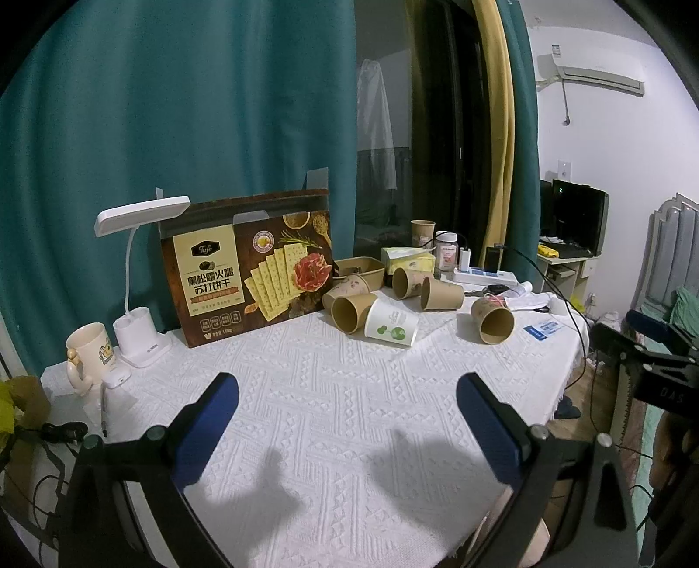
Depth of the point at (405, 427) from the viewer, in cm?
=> 29.9
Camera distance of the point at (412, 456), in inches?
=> 10.2
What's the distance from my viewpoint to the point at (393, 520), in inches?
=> 7.4
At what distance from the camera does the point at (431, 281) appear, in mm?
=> 537
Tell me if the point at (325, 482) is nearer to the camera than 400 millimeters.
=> yes
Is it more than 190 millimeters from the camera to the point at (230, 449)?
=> yes
